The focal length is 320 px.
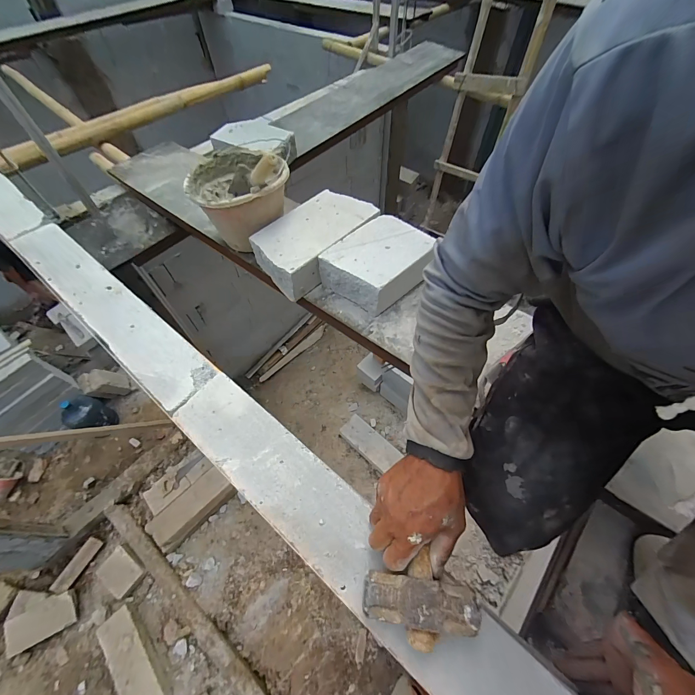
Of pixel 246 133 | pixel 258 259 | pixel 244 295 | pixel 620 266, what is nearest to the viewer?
pixel 620 266

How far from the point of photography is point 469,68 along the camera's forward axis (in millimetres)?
1817

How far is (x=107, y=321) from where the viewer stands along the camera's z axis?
558mm

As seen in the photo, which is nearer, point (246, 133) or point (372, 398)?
point (246, 133)

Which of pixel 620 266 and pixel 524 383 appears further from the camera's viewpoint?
pixel 524 383

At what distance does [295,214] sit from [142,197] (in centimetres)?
74.7

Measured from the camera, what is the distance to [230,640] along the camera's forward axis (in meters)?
2.061

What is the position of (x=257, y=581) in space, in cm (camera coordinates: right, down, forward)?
(-61.3, 159.4, 218.7)

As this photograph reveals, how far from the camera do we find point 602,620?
53.2cm

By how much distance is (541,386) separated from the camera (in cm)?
39.2

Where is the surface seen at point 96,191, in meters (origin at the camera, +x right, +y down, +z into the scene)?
(-1.149, -0.713, 1.469)

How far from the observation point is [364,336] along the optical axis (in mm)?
806

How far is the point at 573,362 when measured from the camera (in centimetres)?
38.4

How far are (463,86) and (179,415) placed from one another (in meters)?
2.318

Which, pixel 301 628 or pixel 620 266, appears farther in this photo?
pixel 301 628

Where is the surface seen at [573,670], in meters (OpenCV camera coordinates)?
(0.262, 0.374, 0.373)

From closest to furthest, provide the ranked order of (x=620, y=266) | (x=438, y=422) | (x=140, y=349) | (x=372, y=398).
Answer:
(x=620, y=266)
(x=438, y=422)
(x=140, y=349)
(x=372, y=398)

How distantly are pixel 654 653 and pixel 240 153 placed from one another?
123.7 centimetres

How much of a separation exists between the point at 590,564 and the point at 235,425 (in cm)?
66.1

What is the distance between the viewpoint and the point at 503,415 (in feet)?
1.313

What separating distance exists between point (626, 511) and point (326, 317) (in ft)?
2.444

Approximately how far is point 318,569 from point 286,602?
2.297 meters

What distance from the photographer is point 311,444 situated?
8.493 ft
